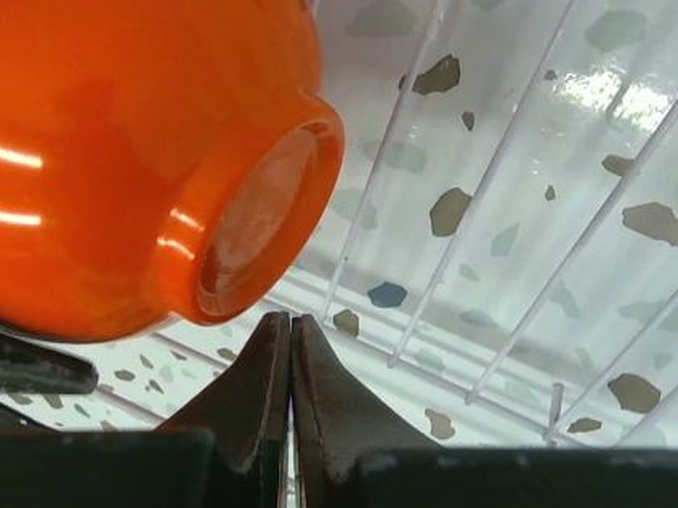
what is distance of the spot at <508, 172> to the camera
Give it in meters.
0.200 meters

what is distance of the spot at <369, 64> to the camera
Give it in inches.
7.6 inches

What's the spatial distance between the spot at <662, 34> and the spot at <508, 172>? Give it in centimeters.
5.5 centimeters

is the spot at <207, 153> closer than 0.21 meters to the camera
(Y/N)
Y

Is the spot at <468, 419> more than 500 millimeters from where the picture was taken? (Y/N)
N

